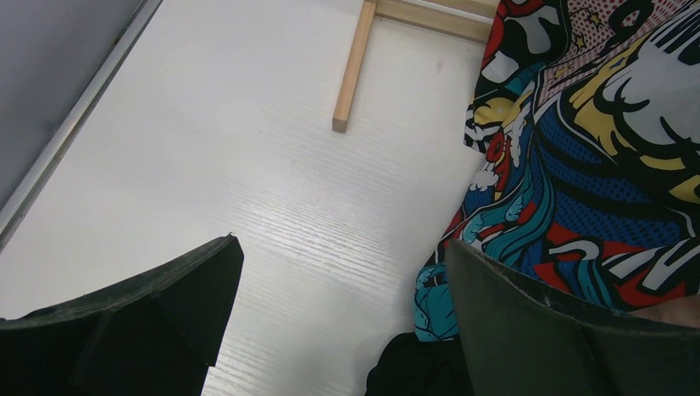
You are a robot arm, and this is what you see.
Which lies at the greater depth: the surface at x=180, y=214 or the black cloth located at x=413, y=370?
Farther: the surface at x=180, y=214
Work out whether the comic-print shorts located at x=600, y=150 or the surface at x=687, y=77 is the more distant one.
The comic-print shorts located at x=600, y=150 is further away.
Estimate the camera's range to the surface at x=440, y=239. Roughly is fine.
It's 314 millimetres away.
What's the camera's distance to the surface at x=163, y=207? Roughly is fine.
It's about 300 millimetres away.
